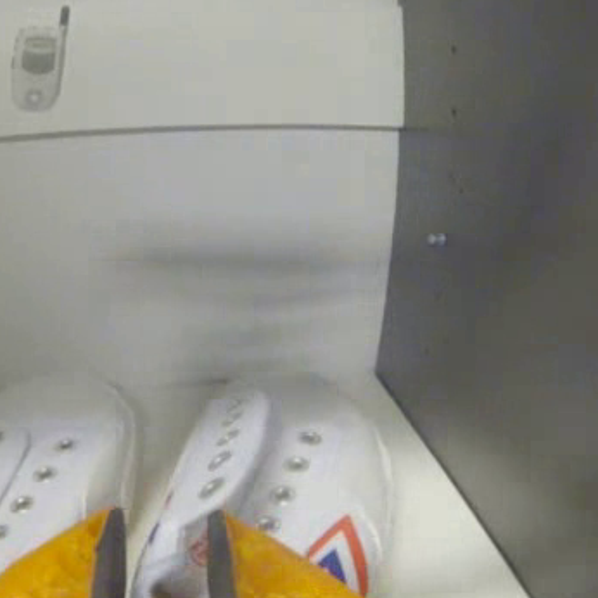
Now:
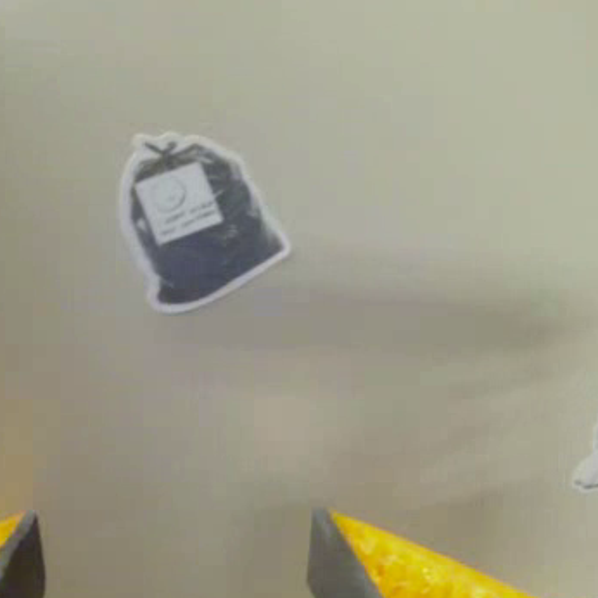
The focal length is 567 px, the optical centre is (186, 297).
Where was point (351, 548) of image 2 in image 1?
moved
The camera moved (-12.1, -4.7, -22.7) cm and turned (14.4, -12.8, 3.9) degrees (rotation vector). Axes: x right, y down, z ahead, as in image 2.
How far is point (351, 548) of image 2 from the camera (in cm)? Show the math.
Match in image 1: it moved, so can't triangulate
Estimated depth: about 12.0 cm
